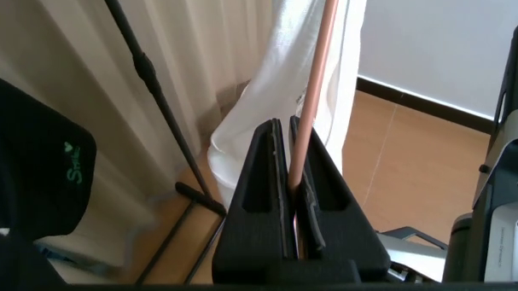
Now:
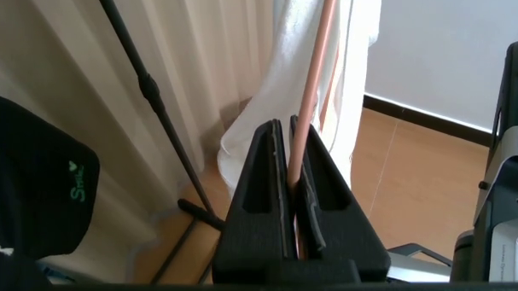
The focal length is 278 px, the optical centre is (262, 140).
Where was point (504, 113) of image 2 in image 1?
[509, 96]
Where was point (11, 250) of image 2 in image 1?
[7, 230]
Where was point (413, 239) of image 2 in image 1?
[408, 222]
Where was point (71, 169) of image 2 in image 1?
[66, 150]
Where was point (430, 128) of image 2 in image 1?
[429, 114]
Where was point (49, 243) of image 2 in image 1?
[46, 224]
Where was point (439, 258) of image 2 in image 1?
[434, 242]
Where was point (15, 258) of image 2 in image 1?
[12, 238]
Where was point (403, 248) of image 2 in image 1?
[397, 232]
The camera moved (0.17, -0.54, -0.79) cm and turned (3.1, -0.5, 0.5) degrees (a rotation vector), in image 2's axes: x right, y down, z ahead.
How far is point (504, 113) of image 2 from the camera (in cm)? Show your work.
Same point in image 1: (509, 96)
Lens distortion: small
With the camera's turn undone = (509, 96) rotated by (-3.1, 0.5, -0.5) degrees = (511, 109)
Shift in x = 511 − 504 = 7 px, too small to triangulate
Depth by eye ≈ 38.2 cm
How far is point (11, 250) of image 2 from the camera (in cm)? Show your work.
Same point in image 1: (7, 230)
Lens distortion: small
With the camera's turn undone = (7, 230) rotated by (-3.1, 0.5, -0.5) degrees = (7, 248)
Shift in x = 7 − 11 = -4 px, too small to triangulate
Depth by eye ≈ 40.0 cm
